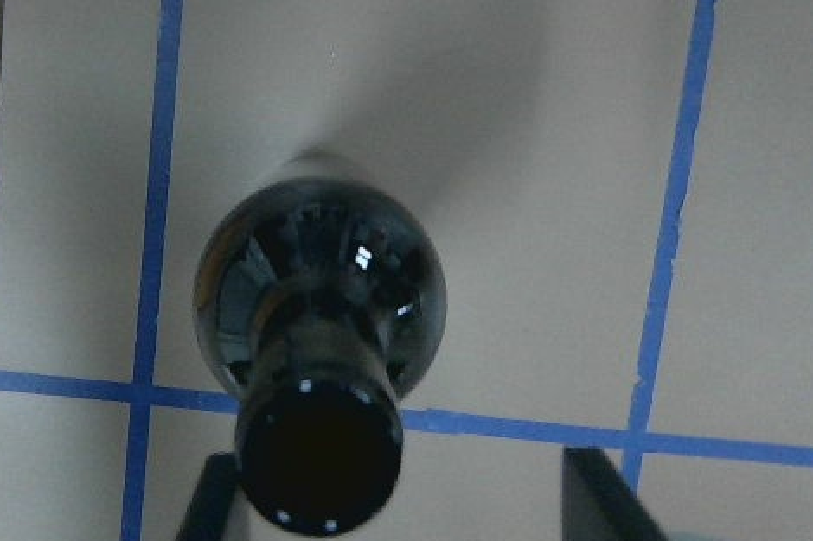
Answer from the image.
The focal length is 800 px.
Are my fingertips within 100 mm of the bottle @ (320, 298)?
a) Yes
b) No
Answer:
a)
